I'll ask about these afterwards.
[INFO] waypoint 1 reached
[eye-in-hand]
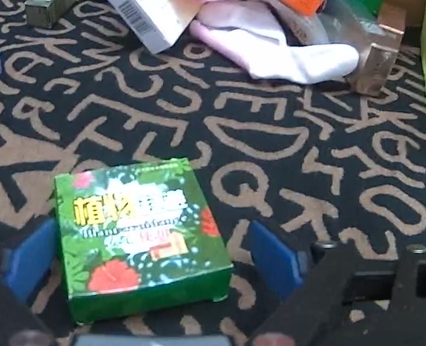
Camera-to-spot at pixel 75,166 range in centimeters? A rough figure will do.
I'd say 19 centimetres.
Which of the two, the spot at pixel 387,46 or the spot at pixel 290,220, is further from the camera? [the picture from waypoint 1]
the spot at pixel 387,46
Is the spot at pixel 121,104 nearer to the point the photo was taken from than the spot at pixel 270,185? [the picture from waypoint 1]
No
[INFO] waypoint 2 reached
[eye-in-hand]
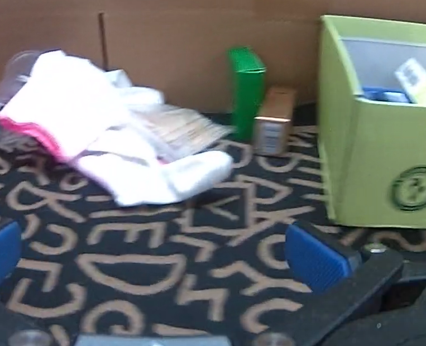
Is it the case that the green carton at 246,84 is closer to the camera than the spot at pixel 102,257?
No
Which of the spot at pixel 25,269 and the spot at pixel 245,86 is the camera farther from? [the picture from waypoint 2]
The spot at pixel 245,86, I'd say.
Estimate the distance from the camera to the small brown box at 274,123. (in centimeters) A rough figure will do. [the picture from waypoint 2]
About 32 centimetres from the camera.
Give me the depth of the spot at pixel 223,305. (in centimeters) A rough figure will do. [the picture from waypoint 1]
About 15 centimetres.
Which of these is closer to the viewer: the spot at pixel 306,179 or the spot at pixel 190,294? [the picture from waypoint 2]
the spot at pixel 190,294
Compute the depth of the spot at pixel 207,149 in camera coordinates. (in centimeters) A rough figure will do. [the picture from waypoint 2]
Looks like 34 centimetres.
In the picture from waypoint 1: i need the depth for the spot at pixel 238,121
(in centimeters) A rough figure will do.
Roughly 23 centimetres.
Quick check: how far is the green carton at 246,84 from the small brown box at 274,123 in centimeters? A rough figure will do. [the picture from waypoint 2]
Around 4 centimetres, point to point.
